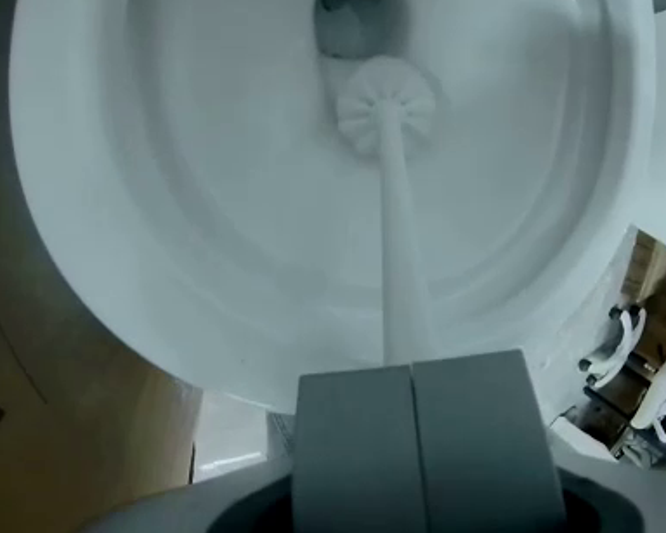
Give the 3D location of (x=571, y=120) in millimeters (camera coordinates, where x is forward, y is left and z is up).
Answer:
(146, -176, 131)

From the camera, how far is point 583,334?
2.609ft

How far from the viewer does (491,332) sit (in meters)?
0.15

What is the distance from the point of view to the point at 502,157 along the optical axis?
0.653 feet

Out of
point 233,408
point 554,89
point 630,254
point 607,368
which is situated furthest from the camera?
point 607,368

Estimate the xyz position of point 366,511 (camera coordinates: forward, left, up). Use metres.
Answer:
(0.053, -0.005, -0.066)

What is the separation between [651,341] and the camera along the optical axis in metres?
0.68

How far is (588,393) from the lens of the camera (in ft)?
3.08

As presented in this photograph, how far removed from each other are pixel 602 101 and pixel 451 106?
0.13 meters

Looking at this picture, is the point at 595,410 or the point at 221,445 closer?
the point at 221,445

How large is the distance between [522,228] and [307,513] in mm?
232

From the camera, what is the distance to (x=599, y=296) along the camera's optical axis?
73.8cm

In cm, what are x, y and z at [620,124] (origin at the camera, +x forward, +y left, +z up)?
(10.9, -18.8, 11.8)

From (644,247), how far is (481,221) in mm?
1271

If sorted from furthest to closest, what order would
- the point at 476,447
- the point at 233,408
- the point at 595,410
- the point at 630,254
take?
1. the point at 595,410
2. the point at 630,254
3. the point at 233,408
4. the point at 476,447

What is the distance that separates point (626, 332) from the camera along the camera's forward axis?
743 mm

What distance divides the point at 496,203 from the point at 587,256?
88 mm

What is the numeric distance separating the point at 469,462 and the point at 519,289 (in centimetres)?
14.5

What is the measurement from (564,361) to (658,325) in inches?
28.15

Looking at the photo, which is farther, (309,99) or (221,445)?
(221,445)

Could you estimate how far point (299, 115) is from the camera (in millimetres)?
226

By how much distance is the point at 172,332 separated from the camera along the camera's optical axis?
0.10 metres

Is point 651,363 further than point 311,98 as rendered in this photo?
Yes
